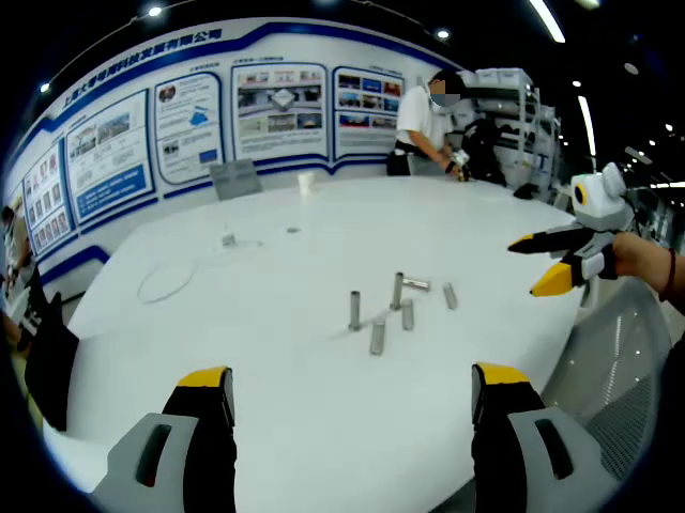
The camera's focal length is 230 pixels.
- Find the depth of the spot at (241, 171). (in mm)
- 1703 millimetres.
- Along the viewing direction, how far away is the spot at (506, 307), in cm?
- 30.3 centimetres.
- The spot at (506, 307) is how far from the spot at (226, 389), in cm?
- 38.7 centimetres.
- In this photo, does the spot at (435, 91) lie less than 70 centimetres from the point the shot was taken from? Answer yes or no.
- No.
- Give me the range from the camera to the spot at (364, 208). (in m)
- 0.740 metres.
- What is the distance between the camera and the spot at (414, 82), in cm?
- 217.9 centimetres.
